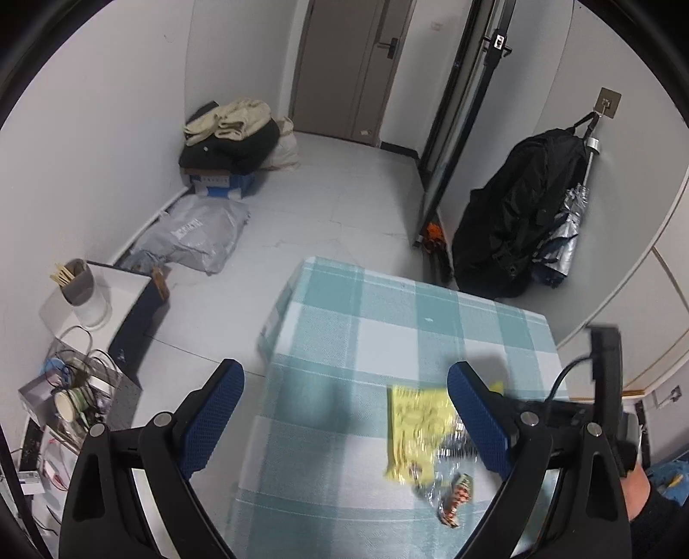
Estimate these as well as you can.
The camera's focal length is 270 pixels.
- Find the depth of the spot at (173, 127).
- Around 778 mm.
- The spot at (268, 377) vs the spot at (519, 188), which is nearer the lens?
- The spot at (268, 377).
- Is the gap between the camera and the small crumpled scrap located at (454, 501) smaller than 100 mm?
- No.
